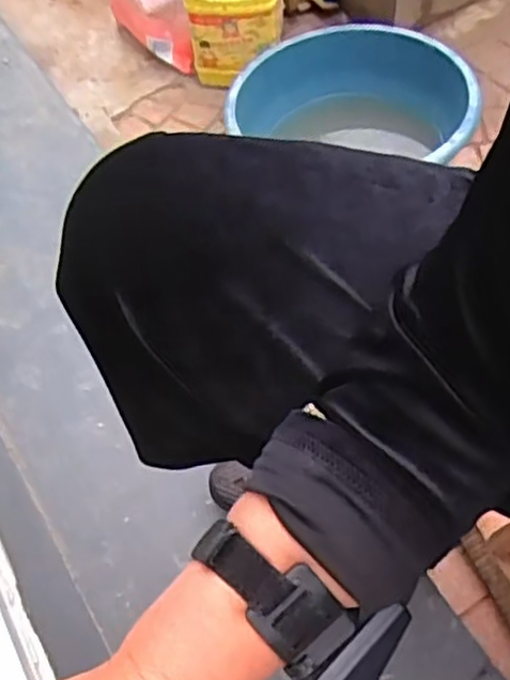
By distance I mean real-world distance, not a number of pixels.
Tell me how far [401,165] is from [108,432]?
484 mm

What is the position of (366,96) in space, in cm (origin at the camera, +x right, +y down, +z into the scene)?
(17.1, -37.5, 114.8)

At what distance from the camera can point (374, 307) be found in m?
0.36

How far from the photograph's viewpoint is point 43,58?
1.39 m

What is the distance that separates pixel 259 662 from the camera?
1.032 ft

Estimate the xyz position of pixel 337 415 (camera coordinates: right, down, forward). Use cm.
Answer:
(3.8, 3.5, 33.7)

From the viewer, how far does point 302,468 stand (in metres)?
0.33

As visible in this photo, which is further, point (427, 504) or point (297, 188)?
point (297, 188)

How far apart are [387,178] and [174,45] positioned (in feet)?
3.29

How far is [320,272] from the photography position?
356 millimetres

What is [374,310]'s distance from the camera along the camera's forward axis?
14.33 inches

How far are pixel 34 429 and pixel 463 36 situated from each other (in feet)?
3.20

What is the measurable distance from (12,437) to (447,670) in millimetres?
474

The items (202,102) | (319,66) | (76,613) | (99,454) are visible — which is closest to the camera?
(76,613)

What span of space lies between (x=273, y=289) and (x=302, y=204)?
0.04 metres

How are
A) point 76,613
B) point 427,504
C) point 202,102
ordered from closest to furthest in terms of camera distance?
point 427,504 < point 76,613 < point 202,102

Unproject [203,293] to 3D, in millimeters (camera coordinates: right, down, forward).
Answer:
(-24, -22, 351)

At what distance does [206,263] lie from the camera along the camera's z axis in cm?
34.9

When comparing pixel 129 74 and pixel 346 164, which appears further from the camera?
pixel 129 74

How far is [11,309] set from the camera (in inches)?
34.76

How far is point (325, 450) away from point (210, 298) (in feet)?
0.29

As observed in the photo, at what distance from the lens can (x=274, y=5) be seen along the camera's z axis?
3.824ft

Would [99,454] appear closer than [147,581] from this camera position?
No
